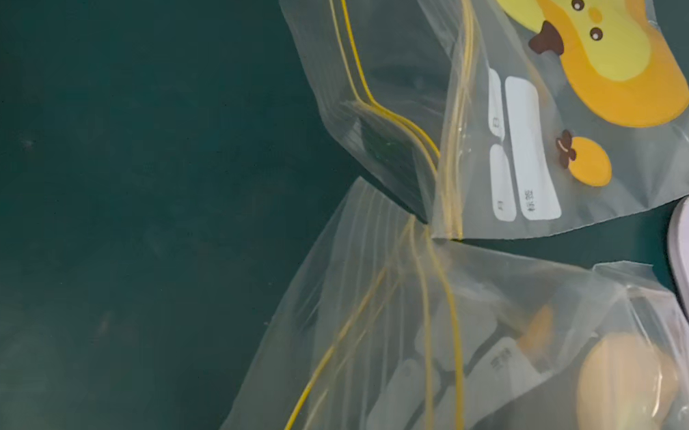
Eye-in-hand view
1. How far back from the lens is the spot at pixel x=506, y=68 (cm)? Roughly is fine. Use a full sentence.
The distance between the lens and the spot at pixel x=506, y=68 is 21cm.
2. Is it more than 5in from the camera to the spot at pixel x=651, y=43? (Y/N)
Y.
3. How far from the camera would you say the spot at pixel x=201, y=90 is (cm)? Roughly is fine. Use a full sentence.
From the viewpoint of this photo, the spot at pixel x=201, y=90 is 18cm away.
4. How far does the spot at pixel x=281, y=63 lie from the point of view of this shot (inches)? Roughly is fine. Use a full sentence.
The spot at pixel x=281, y=63 appears at a camera distance of 7in.
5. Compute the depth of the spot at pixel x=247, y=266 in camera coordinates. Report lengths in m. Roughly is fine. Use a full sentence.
Looking through the camera, the spot at pixel x=247, y=266 is about 0.17m away.
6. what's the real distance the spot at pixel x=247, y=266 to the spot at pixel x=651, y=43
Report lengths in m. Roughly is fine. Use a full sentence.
The real-world distance between the spot at pixel x=247, y=266 and the spot at pixel x=651, y=43 is approximately 0.26m.
